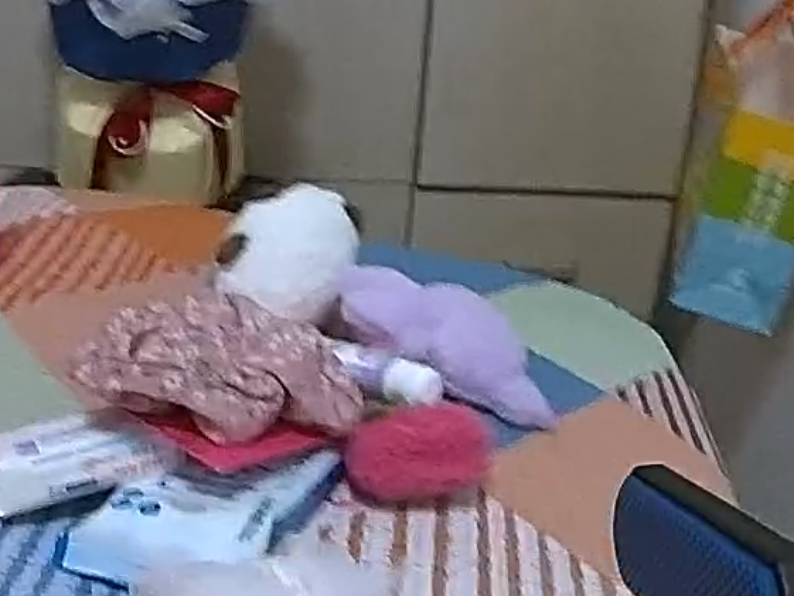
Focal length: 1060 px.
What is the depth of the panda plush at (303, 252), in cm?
54.7
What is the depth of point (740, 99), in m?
0.838
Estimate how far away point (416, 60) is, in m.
1.230
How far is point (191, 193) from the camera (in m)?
1.075
